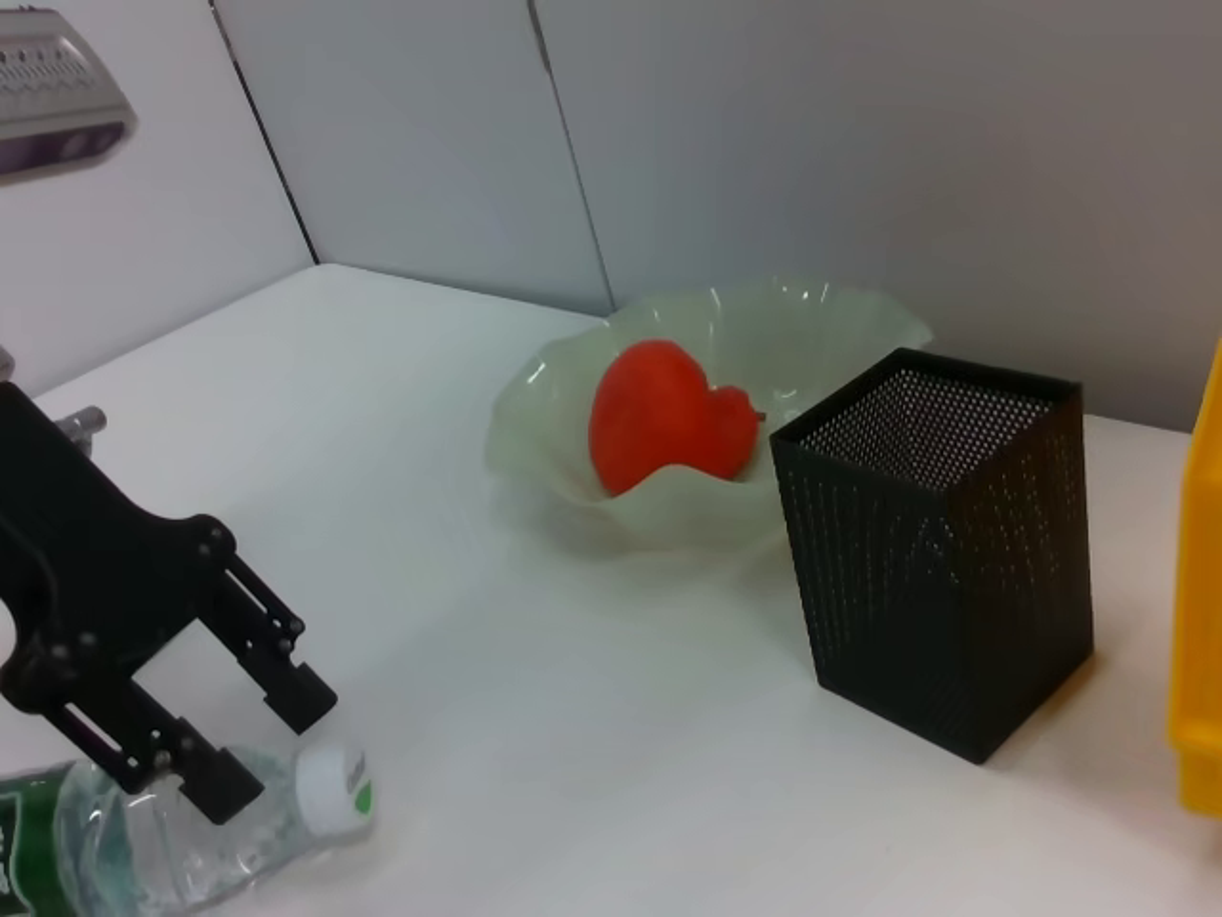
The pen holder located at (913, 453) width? 97 millimeters.
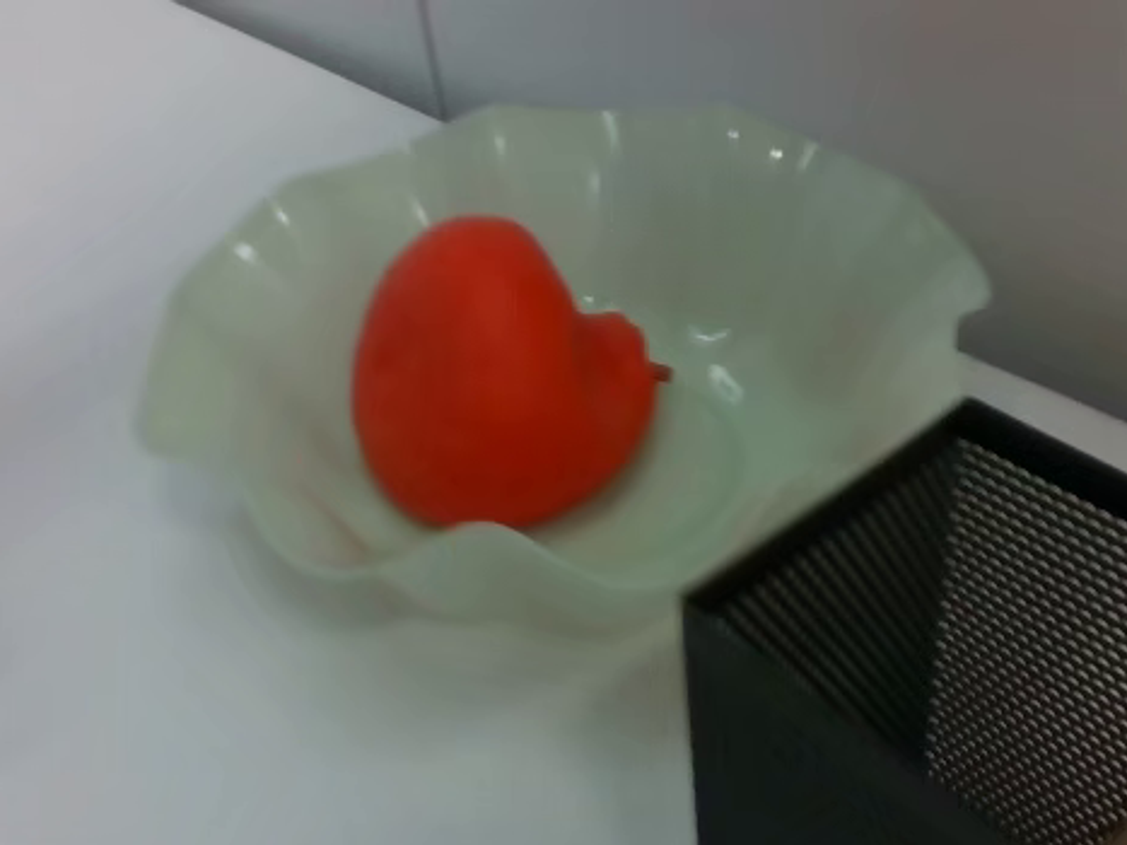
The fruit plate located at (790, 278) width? 204 millimeters.
